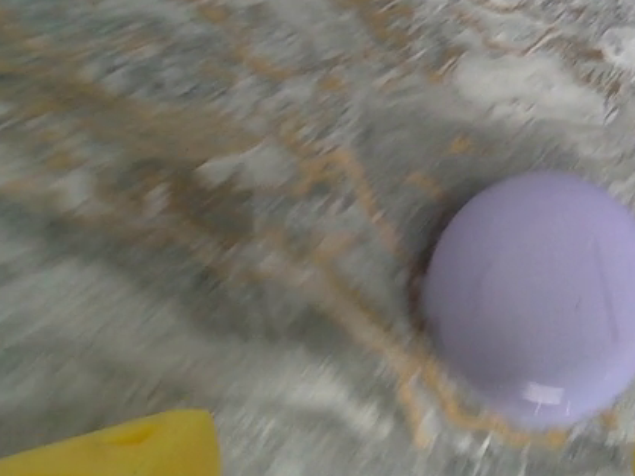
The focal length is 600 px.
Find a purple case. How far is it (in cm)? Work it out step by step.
Position in the image: (543, 297)
Edges: (458, 211), (633, 378)
Span in pixels = √((633 − 458)² + (378 − 211)²) = 242 px
Actual span ≈ 4.7 cm
Distance from the camera = focal length × actual span ÷ span in pixels = 600 × 4.7 ÷ 242 = 11.7 cm
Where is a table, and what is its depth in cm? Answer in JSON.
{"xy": [151, 81], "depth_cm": 10.4}
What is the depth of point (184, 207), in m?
0.106
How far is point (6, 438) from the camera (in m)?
0.097
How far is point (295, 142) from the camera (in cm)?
11.3
